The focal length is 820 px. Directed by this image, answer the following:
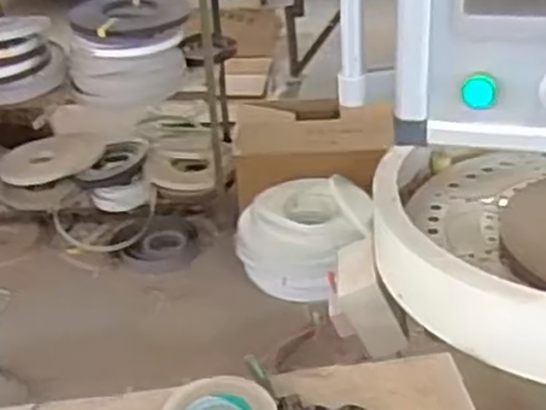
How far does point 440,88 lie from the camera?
0.715 metres

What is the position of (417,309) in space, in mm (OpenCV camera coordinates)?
(191, 138, 1070)

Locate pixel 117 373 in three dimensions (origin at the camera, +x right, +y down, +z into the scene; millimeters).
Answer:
(-479, 521, 2518)

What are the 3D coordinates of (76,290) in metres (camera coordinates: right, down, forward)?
(-0.675, 0.295, 2.826)

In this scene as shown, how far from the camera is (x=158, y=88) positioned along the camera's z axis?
2.869 metres

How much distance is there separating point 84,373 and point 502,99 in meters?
2.083

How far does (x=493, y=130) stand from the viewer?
2.375 ft

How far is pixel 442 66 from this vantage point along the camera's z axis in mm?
704

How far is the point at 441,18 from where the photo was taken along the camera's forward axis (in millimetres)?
684

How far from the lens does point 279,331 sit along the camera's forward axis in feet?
8.590

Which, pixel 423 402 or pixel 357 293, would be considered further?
pixel 357 293

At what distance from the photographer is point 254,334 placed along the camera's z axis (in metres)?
2.621

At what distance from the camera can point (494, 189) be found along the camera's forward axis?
1.289 meters

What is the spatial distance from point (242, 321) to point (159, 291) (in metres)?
0.329

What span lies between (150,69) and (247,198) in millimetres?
572

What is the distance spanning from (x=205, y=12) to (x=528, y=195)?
1.651 metres

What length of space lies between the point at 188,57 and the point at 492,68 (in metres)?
2.216

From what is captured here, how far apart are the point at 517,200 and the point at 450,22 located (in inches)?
24.64

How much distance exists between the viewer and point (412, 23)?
69.7cm
